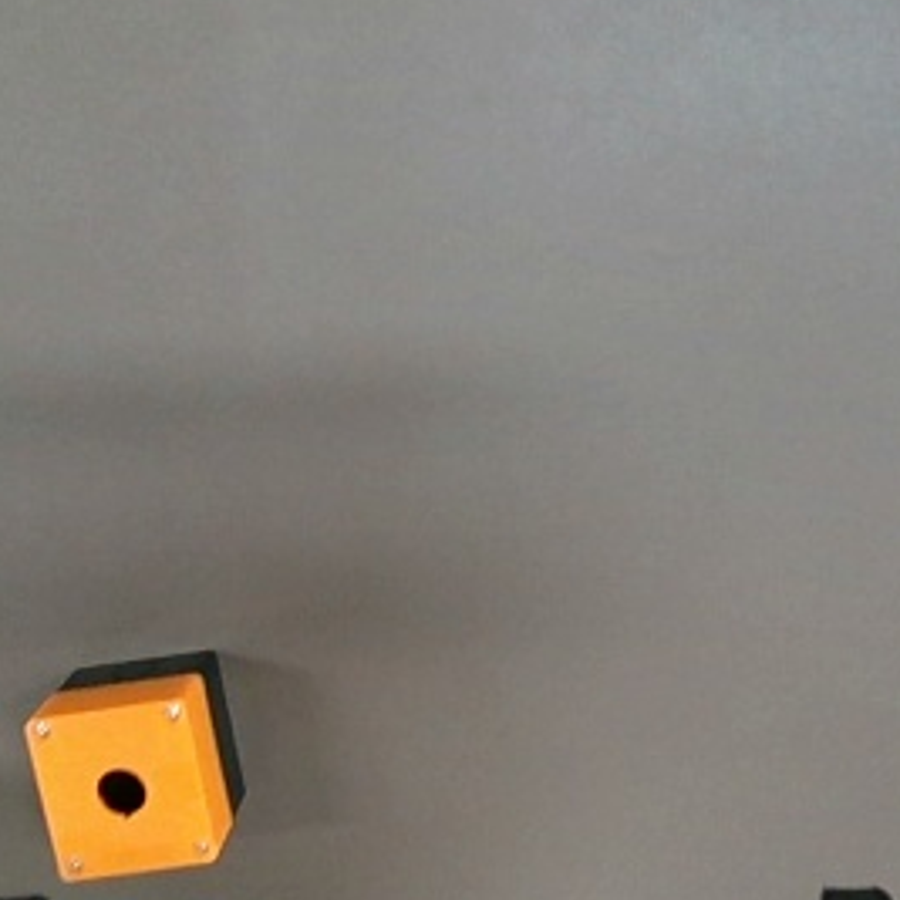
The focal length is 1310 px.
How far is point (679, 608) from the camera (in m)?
0.623
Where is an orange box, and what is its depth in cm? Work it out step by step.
Position in the image: (129, 750)
Edges: (39, 788), (234, 747)
Size in pixels = √((234 - 39)² + (788 - 747)²) = 199 px
Actual size ≈ 8.8 cm
Distance = focal length · actual size / size in pixels = 1310 · 8.8 / 199 = 57.9 cm
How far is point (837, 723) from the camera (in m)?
0.634
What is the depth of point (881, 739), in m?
0.636
